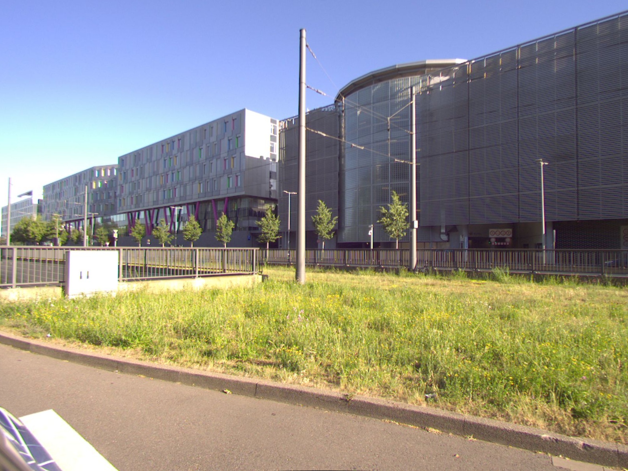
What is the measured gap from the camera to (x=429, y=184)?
49.5 meters

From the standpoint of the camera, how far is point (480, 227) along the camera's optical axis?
4992cm

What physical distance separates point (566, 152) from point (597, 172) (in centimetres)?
341

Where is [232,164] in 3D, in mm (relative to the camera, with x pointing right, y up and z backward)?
(-16199, 13772, -78213)

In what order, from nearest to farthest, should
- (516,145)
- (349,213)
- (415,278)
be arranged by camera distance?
(415,278)
(516,145)
(349,213)

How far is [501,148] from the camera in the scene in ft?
139

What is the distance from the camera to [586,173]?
37043 millimetres

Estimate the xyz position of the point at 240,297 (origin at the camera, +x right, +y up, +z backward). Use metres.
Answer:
(-2.08, -1.71, -11.19)

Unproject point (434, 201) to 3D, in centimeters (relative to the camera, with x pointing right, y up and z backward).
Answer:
(1545, 417, -4965)

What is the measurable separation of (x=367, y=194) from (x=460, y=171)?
12.5 m

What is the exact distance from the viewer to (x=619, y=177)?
35261 millimetres

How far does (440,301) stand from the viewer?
9818mm

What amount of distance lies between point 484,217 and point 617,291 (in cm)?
3255

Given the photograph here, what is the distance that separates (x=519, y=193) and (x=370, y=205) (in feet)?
60.8

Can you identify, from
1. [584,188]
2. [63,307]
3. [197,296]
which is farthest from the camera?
[584,188]

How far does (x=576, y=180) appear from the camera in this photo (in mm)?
37742

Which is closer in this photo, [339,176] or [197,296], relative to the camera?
[197,296]

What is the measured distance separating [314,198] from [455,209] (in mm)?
23124

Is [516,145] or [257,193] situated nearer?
[516,145]

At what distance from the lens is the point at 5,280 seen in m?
9.47

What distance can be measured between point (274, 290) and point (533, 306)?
7329mm

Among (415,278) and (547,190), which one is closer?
(415,278)

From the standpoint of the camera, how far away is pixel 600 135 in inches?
1469
